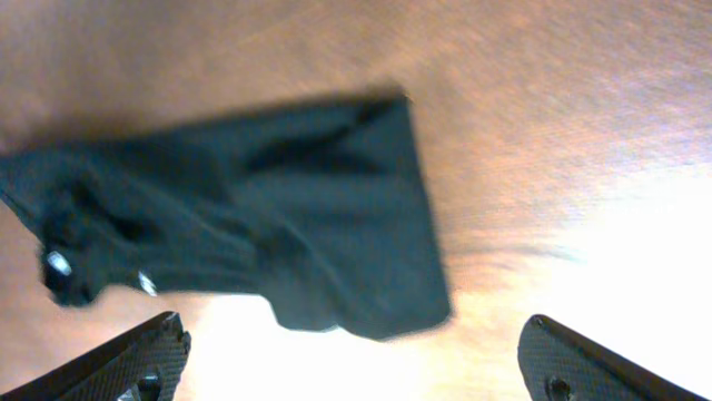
Operator: In this picture, how far from the camera is the spot at (269, 230)?
[A] 0.136 m
[B] 0.597 m
[C] 0.285 m
[D] 0.065 m
Robot: [C] 0.285 m
Operator: is the spot at (227, 128) more distant from the lens than the spot at (684, 244)
[A] Yes
[B] No
Robot: [A] Yes
Operator: How far does the spot at (193, 114) lie from the point of view of this shot?
[A] 0.549 m
[B] 0.288 m
[C] 1.046 m
Robot: [B] 0.288 m
Operator: Depth estimate for the spot at (175, 213), please.
[A] 1.457 m
[B] 0.308 m
[C] 0.518 m
[D] 0.868 m
Robot: [B] 0.308 m
Operator: Does the spot at (355, 246) lie farther from the camera than the spot at (218, 228)?
[A] Yes
[B] No
Robot: [B] No
Operator: Find the distance between the spot at (269, 230) and the spot at (684, 244).
[A] 0.508 m
[B] 0.257 m
[C] 0.130 m
Robot: [B] 0.257 m
Operator: How much is the distance from the spot at (175, 213) to the spot at (218, 228)?
[A] 0.169 m
[B] 0.043 m
[C] 0.332 m
[D] 0.086 m
Robot: [B] 0.043 m
